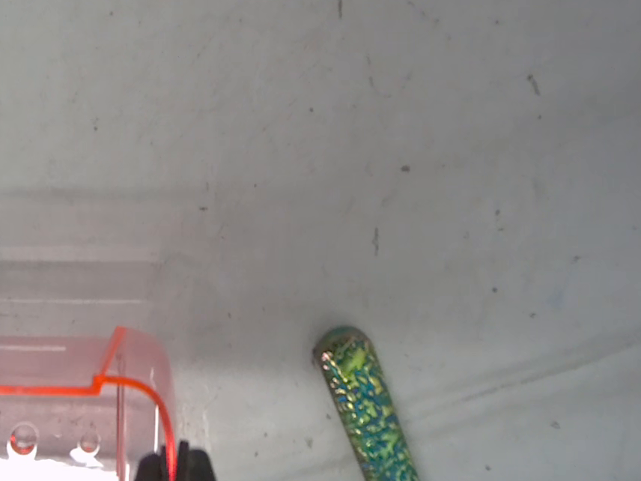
Looking at this photo, would you say the tabletop @ (x=177, y=16) is nearer to the camera than the iridescent handle @ (x=380, y=428)? Reply YES or NO.
Answer:
YES
For this image, is the surface at (x=568, y=415) less than 10 in away from the camera? Reply YES or NO.
Answer:
YES
Please tell me the depth of the surface at (x=99, y=466) as seen from the camera.
Answer:
4.9 in
How far off is the surface at (x=138, y=90) from whoever took this picture?
Answer:
4.4 in
